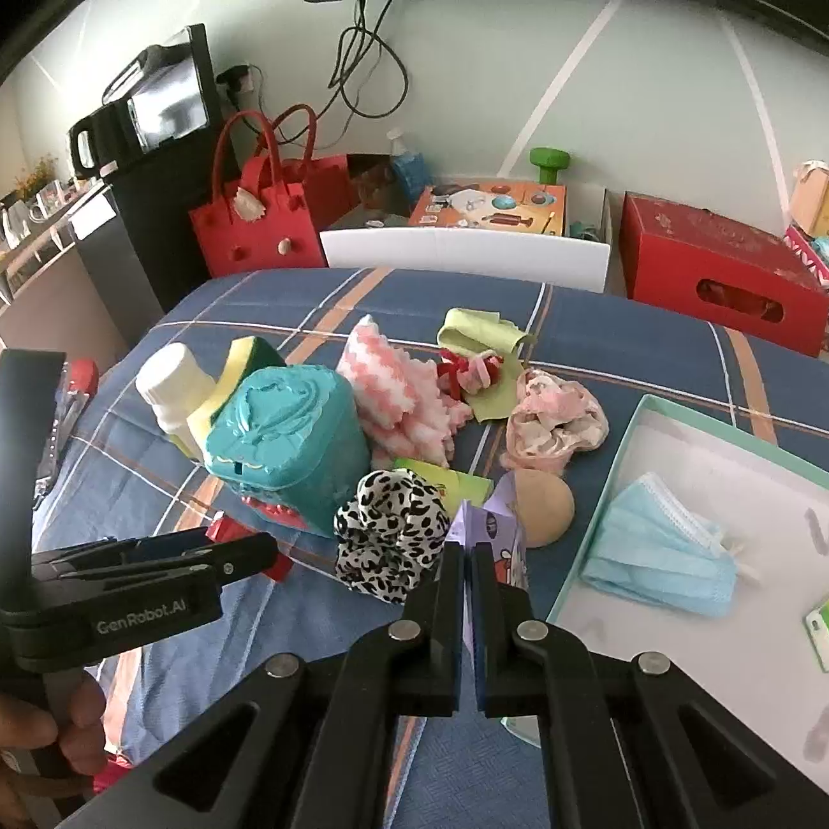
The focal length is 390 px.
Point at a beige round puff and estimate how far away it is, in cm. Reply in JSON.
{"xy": [542, 509], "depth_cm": 22.8}
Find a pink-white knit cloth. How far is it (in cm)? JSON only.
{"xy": [391, 395], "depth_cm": 24.0}
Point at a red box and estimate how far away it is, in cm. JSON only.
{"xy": [717, 279], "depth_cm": 41.2}
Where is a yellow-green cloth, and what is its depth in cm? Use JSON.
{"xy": [488, 344], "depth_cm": 29.7}
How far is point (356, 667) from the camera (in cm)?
6.4
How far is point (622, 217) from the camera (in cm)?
56.5
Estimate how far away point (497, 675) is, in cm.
6.8
